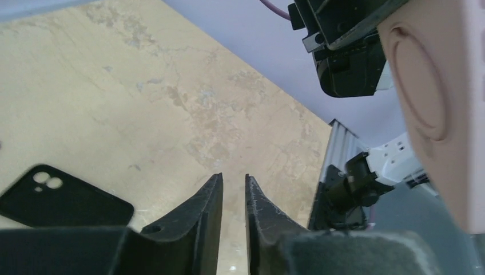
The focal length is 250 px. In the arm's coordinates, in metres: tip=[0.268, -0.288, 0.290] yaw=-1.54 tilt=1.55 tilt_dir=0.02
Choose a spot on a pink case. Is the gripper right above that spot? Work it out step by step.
Pink case: pixel (432, 34)
Spot straight below the gripper: (159, 273)
Error right in the image ~ 0.025 m
Error up in the image ~ -0.001 m
Image right, in the arm's axes = (cos(yaw), sin(yaw)) = (cos(-1.54), sin(-1.54)) = (0.031, -1.000)
Image up, in the arm's axes = (-sin(yaw), cos(yaw)) = (1.000, 0.031)
Move = error right * image right + error up * image up = 0.025 * (0.031, -1.000) + (-0.001) * (1.000, 0.031) = (0.000, -0.025) m
New position = tip + move = (0.268, -0.288) + (0.000, -0.025) = (0.268, -0.313) m
Length of the move = sqrt(0.000**2 + (-0.025)**2) = 0.025 m
Lined up (within 0.02 m)? 0.025 >= 0.02, so no
